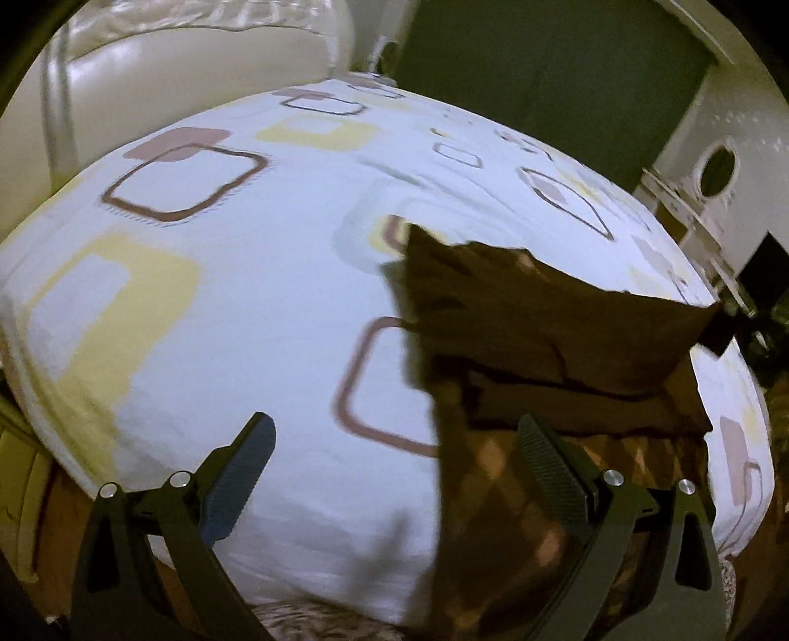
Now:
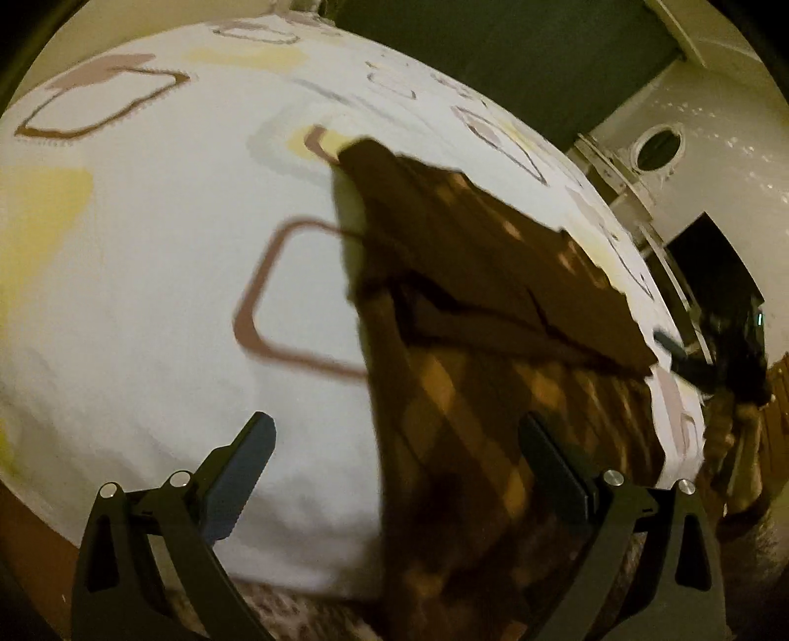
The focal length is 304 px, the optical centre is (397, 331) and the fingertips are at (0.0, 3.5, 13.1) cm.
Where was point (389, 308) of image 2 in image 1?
[458, 398]
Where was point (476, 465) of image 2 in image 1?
[516, 523]
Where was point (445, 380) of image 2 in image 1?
[497, 456]
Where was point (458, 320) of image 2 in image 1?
[510, 399]
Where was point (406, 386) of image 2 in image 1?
[465, 460]
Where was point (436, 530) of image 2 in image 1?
[477, 571]
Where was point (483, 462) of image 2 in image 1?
[523, 520]
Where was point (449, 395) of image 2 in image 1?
[500, 467]
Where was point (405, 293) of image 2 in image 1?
[473, 382]
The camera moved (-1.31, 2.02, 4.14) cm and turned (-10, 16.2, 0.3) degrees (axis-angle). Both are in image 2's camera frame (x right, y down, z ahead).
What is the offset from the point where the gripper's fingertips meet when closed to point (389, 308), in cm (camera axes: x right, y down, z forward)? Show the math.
Same point in image 1: (458, 398)
Lens distortion: small
Corrected for the turn = (458, 398) rotated by (10, -16.2, -0.3) degrees = (371, 343)
Shift in y = 343 − 308 = 35 px
Pixels from centre = 343 − 331 = 12 px
Depth = (focal length × move down − pixels from centre × move ahead) / shift = (304 × 2.02 − 12 × 4.14) / 35 = (614.08 − 49.68) / 35 = 564.4 / 35 = 16.1 cm
Right of the camera = (x − centre x) × depth / focal length = (389 − 397) × 16.1 / 304 = -0.4 cm
Down from the camera = (y − centre y) × depth / focal length = (308 − 331) × 16.1 / 304 = -1.2 cm
From the fingertips = (right, down, depth) − fingertips = (-0.4, -1.2, 16.1) − (0.0, 3.5, 13.1) = (-0.4, -4.7, 3.0) cm
Is that point where the fingertips would close? no
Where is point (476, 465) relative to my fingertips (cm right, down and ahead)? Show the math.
Same point in image 1: (516, 523)
Lens distortion: too large to triangulate
Depth by eye ≈ 13.7 cm
Right of the camera ≈ 3.9 cm
Down from the camera ≈ 6.7 cm
From the fingertips = (right, down, depth) − fingertips = (3.9, 6.7, 13.7) − (0.0, 3.5, 13.1) = (3.9, 3.2, 0.6) cm
Is that point where the fingertips would close? no
